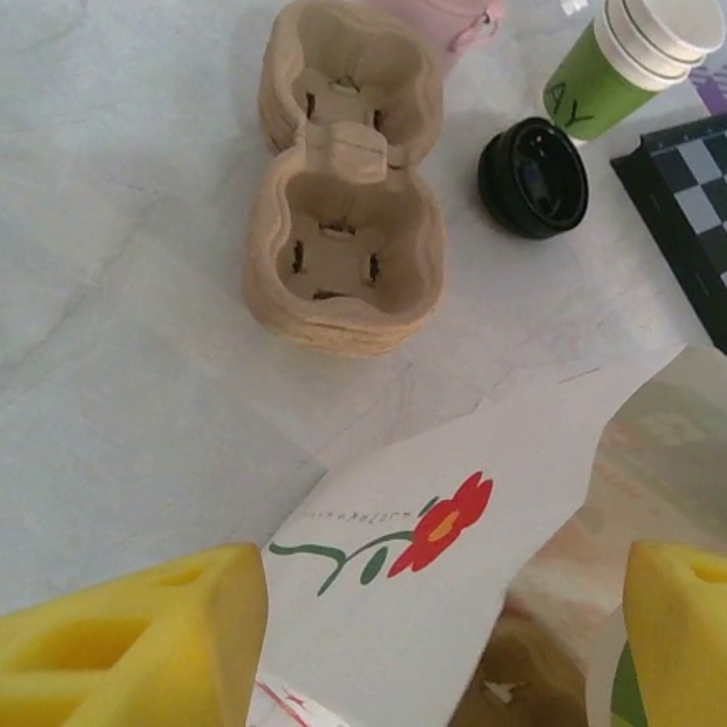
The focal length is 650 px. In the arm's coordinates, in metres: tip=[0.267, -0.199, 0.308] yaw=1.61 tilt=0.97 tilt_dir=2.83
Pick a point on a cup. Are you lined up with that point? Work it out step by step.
Cup: pixel (457, 20)
Spot straight below the gripper: (182, 618)
Error right in the image ≈ 0.105 m
Error up in the image ≈ 0.363 m
Image right, in the arm's axes = (cos(yaw), sin(yaw)) = (cos(1.61), sin(1.61)) = (-0.039, 0.999)
Image up, in the arm's axes = (-sin(yaw), cos(yaw)) = (-0.999, -0.039)
Move = error right × image right + error up × image up = 0.105 × (-0.039, 0.999) + 0.363 × (-0.999, -0.039) = (-0.367, 0.091) m
New position = tip + move = (0.267, -0.199) + (-0.367, 0.091) = (-0.100, -0.108) m
Length of the move = √((-0.367)² + 0.091²) = 0.378 m
Lined up (within 0.02 m)? 0.378 ≥ 0.02, so no
